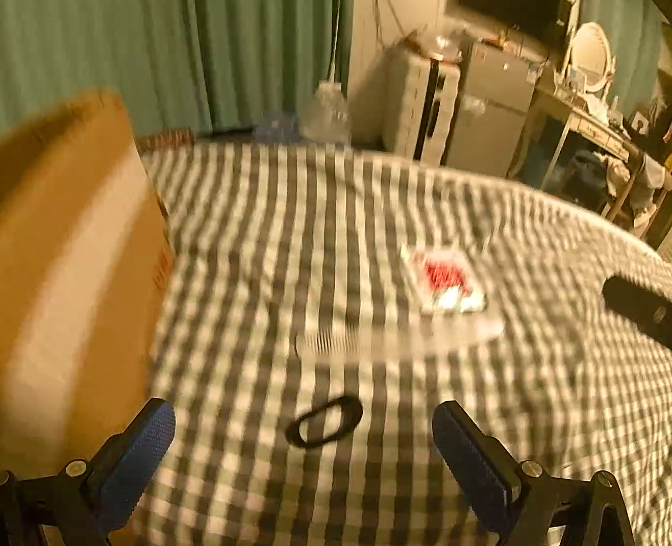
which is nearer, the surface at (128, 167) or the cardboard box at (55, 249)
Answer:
the cardboard box at (55, 249)
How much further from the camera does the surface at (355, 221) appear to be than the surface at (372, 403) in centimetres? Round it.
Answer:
about 8 centimeters
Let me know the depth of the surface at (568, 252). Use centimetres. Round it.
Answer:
about 27 centimeters
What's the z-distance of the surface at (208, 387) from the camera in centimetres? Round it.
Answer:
about 16 centimeters
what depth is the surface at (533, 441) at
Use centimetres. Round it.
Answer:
about 15 centimeters
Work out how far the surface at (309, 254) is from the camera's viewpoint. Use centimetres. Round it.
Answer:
about 23 centimeters
